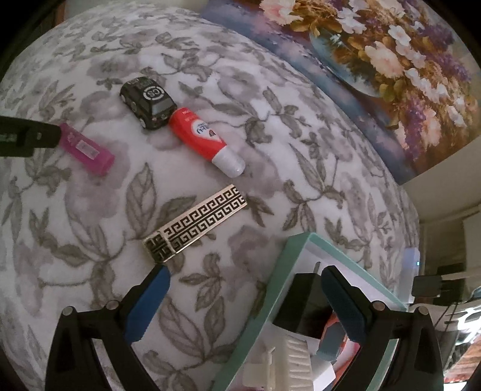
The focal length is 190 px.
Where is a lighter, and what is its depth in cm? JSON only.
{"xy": [194, 223], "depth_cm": 12.9}
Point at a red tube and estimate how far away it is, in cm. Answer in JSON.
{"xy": [200, 134], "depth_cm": 13.1}
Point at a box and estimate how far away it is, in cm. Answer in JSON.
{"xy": [266, 305], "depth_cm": 11.8}
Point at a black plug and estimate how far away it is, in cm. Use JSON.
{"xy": [300, 304], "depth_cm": 12.4}
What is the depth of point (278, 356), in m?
0.100
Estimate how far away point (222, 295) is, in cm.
12.8
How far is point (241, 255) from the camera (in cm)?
14.2
